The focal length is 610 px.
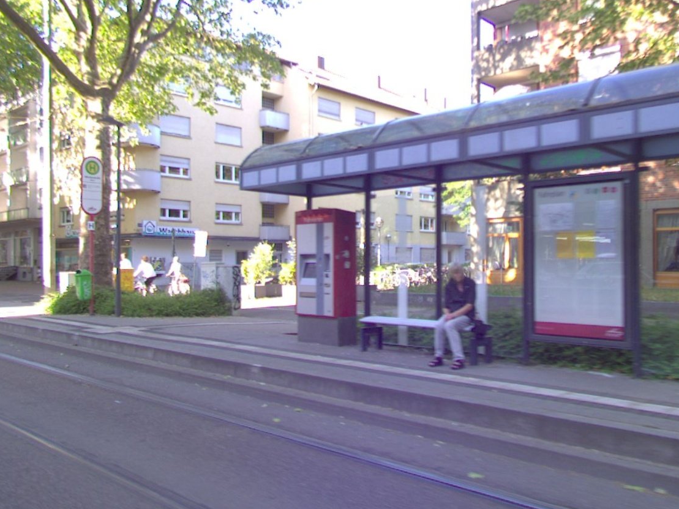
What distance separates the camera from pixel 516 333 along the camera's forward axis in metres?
8.08

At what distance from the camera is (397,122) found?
24.3ft

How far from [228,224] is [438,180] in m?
40.8

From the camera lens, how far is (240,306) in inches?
661

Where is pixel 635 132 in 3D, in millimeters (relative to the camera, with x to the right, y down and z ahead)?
(2502, -1002, 4986)

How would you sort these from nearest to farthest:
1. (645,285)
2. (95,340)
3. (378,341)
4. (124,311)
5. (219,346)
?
(645,285) < (378,341) < (219,346) < (95,340) < (124,311)

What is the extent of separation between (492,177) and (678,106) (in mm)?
2870

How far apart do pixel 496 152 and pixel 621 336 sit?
2.42m

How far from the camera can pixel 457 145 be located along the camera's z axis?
6282 millimetres

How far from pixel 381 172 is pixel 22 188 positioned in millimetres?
52116

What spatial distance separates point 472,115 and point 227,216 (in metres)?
38.2

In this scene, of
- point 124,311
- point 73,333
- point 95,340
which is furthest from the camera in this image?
point 124,311

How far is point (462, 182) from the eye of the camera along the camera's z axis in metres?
7.80

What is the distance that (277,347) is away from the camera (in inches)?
357

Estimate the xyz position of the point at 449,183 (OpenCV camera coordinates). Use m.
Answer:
(1.45, -0.91, 7.93)

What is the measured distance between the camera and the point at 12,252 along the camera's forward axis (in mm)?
52764

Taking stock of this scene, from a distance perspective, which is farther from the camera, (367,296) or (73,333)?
(73,333)

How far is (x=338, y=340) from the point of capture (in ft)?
29.0

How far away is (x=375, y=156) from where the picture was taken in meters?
7.11

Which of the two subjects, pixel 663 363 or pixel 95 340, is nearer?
pixel 663 363

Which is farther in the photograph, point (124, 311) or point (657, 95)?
point (124, 311)

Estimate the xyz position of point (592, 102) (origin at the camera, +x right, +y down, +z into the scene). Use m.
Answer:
(2.27, -1.33, 5.33)

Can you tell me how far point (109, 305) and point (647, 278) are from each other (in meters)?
13.2
